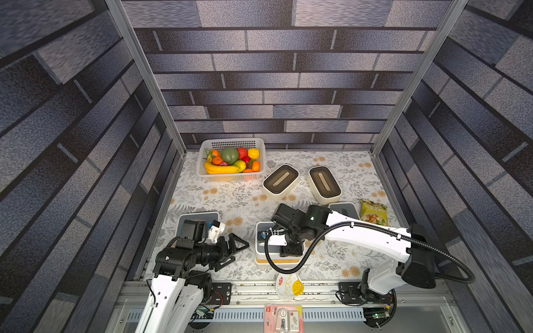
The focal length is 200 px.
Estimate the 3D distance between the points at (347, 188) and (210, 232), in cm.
73.4
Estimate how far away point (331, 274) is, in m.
0.802
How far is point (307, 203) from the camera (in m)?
1.006
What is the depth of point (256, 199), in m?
1.025
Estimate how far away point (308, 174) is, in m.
1.042
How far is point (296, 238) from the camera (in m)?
0.601
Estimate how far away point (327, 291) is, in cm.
77.7
